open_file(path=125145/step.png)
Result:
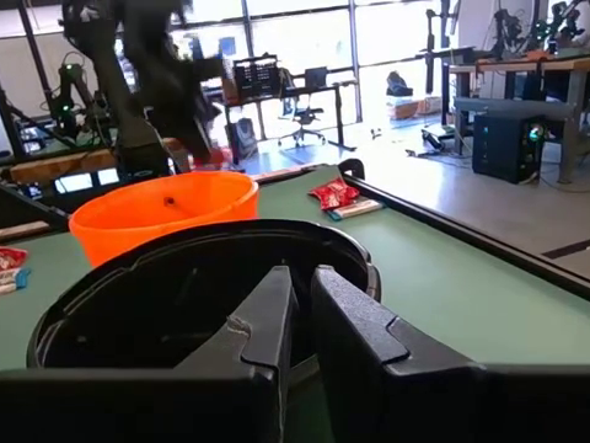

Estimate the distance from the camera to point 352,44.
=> 4.84m.
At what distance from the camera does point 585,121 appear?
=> 3.22m.
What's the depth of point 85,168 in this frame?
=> 1.66m.
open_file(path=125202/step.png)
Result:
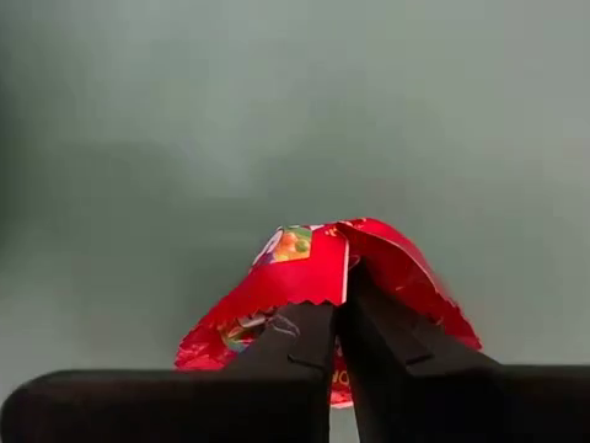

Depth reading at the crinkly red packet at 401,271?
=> 0.09m.
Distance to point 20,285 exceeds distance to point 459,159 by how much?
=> 0.03m.
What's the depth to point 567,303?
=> 0.10m.
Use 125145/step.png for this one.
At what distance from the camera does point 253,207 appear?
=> 0.37m.
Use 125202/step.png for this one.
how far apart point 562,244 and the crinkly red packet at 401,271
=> 0.04m.
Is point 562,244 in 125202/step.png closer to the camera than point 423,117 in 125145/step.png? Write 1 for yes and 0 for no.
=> 1
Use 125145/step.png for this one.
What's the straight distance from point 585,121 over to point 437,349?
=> 3.94m.
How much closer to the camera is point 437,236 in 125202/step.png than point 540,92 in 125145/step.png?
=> 3.12m.
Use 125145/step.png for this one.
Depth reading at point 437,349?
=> 0.07m.
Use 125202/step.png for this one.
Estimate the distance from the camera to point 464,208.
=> 0.10m.
